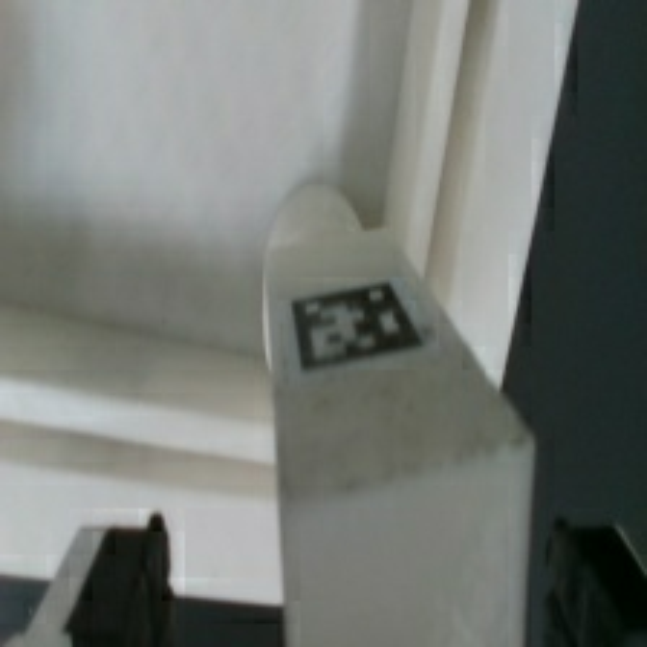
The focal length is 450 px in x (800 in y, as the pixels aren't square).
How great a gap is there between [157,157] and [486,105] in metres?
0.093

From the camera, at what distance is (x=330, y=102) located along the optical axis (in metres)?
0.139

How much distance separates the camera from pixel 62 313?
142 mm

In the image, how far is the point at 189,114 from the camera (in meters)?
0.135

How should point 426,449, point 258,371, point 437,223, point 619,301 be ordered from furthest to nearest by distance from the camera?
point 619,301 → point 258,371 → point 437,223 → point 426,449

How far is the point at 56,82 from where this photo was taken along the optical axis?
129 millimetres

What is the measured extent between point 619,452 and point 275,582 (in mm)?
140

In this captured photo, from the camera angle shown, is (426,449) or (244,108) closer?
(426,449)

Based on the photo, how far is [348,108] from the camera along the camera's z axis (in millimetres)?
140

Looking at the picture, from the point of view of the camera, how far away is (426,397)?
6.7 centimetres

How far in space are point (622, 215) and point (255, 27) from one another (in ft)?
0.431

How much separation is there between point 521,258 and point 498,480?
0.254ft

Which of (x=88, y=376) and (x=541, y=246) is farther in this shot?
(x=541, y=246)

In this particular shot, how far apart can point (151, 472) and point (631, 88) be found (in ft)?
0.550

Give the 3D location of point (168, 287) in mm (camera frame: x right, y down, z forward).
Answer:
(-50, -6, 144)

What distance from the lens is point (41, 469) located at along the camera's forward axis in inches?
4.94

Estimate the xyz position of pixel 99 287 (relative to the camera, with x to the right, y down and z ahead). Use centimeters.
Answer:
(-7.1, -0.5, 14.2)

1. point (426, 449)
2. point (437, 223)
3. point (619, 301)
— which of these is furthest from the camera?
point (619, 301)

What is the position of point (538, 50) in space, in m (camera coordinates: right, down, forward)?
(0.053, -0.038, 0.116)

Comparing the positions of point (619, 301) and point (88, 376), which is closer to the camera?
point (88, 376)

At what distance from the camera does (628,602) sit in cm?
7.3

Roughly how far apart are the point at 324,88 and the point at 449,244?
0.151 ft

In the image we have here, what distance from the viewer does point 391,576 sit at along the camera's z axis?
61 mm
